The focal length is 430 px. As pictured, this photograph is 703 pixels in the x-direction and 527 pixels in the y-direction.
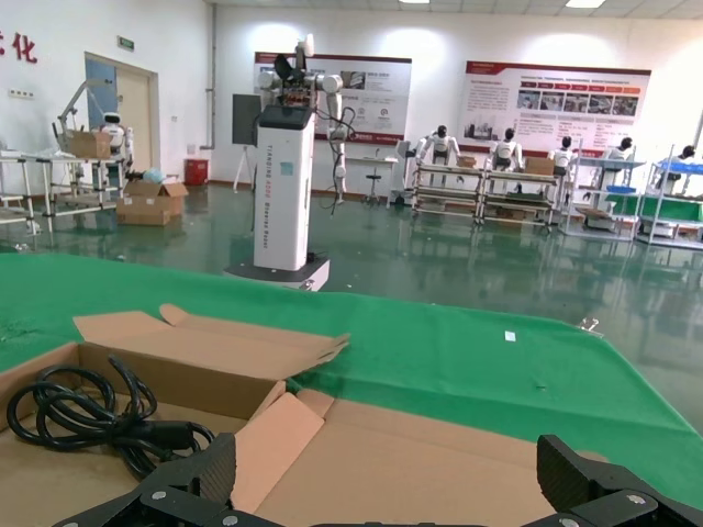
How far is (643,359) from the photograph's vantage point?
245.2 centimetres

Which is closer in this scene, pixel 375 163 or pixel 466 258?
pixel 466 258

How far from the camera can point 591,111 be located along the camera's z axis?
6.018m

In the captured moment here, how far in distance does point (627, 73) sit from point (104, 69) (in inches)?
272.67

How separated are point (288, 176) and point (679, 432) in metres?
2.271

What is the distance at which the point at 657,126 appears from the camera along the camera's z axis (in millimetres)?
5852

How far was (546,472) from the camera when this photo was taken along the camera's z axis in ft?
0.465

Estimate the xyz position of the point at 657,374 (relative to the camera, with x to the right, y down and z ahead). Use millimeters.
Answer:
(1639, 588, 2297)

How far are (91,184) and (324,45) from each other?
383.2cm

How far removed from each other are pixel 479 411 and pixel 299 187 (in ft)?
7.110

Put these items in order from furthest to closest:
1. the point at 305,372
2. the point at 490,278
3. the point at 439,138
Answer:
the point at 439,138 > the point at 490,278 > the point at 305,372

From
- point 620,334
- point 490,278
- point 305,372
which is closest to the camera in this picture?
point 305,372

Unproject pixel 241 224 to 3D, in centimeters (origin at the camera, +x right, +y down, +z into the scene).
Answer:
(-133.0, -49.1, 508.1)

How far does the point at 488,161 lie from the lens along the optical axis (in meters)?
6.032

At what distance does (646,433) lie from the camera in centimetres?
46.8

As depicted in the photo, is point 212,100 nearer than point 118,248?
No

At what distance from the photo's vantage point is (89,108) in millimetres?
5255

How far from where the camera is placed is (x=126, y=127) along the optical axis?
5.418 m

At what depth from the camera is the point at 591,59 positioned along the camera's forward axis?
19.248ft

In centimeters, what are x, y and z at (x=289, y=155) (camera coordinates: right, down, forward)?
(-37.0, -63.6, 247.0)

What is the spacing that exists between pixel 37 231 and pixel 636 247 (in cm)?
663.8

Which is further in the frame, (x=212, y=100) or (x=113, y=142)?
(x=212, y=100)

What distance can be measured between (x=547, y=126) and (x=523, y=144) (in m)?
0.401
